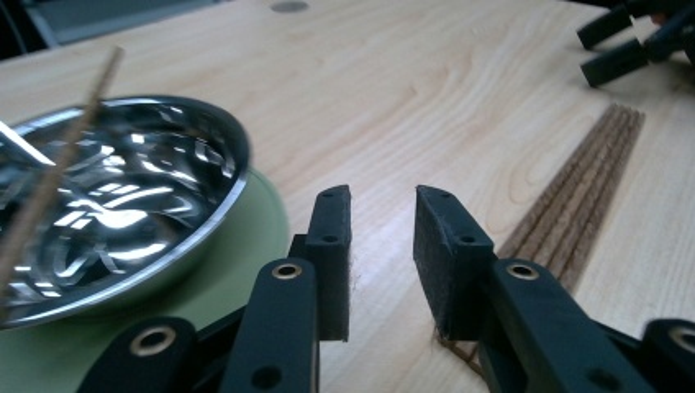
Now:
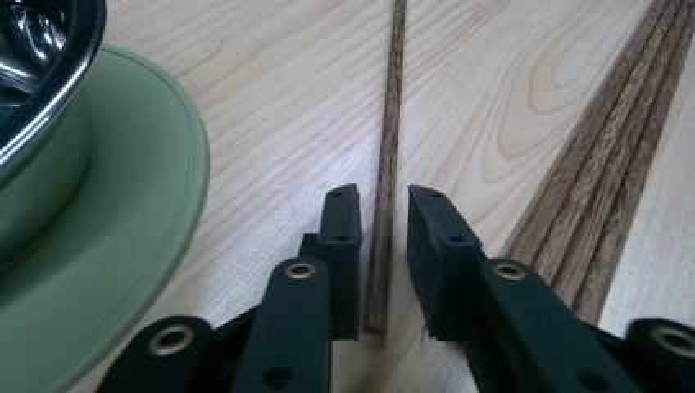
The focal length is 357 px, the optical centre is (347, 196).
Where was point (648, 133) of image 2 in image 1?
[592, 218]
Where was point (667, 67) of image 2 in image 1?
[610, 173]
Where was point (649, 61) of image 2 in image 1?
[597, 168]
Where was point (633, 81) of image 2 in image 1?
[584, 181]
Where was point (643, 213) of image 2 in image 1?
[589, 274]
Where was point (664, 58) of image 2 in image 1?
[608, 166]
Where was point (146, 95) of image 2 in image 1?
[248, 187]
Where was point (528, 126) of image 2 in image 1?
[507, 212]
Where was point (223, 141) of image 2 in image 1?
[298, 218]
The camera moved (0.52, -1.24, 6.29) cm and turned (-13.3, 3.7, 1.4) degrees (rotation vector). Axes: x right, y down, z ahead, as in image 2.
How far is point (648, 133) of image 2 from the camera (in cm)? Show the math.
Same point in image 1: (592, 218)
Lens distortion: small
With the camera's turn undone = (592, 218) rotated by (13.3, -3.7, -1.4) degrees = (562, 130)
Disparity in x = 562 − 648 = -86 px
Pixels from centre = 562 − 347 = 215 px
Depth = (focal length × move right − pixels from centre × move ahead) / disparity = (357 × 0.52 − 215 × 6.29) / (-86) = (185.64 − 1352.35) / (-86) = -1166.71 / (-86) = 13.6 cm
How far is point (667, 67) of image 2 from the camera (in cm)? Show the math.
Same point in image 1: (610, 173)
Lens distortion: small
With the camera's turn undone = (610, 173) rotated by (13.3, -3.7, -1.4) degrees = (585, 84)
Disparity in x = 585 − 667 = -82 px
Pixels from centre = 585 − 347 = 238 px
Depth = (focal length × move right − pixels from centre × move ahead) / disparity = (357 × 0.52 − 238 × 6.29) / (-82) = (185.64 − 1497.02) / (-82) = -1311.38 / (-82) = 16.0 cm
